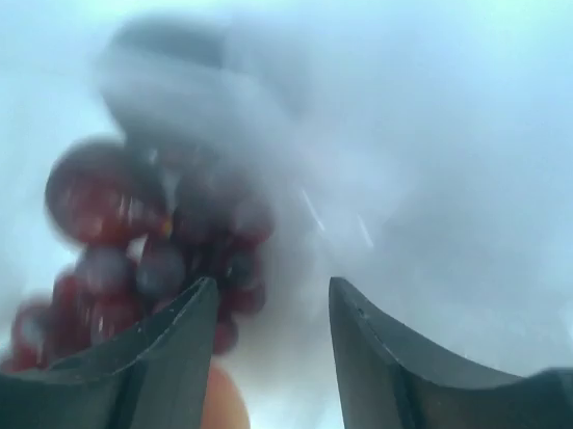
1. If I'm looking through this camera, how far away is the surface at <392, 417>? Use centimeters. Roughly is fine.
Approximately 7 cm.
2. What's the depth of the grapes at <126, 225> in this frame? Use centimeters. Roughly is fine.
That's 14 cm.
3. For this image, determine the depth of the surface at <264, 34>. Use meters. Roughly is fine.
I'd say 0.19 m.
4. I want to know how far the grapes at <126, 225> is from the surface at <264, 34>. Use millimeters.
Approximately 110 mm.
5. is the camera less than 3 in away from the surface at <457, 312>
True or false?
False.
